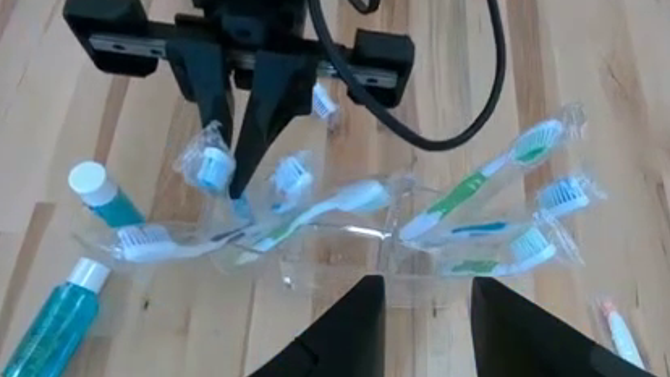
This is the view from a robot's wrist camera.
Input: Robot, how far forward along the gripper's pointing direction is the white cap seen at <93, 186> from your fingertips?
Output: roughly 20.9 cm
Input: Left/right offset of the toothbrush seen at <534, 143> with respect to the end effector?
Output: right by 6.8 cm
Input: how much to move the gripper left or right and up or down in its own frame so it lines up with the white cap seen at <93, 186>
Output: left by 18.7 cm and down by 4.5 cm
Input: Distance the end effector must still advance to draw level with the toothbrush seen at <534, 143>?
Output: roughly 16.5 cm
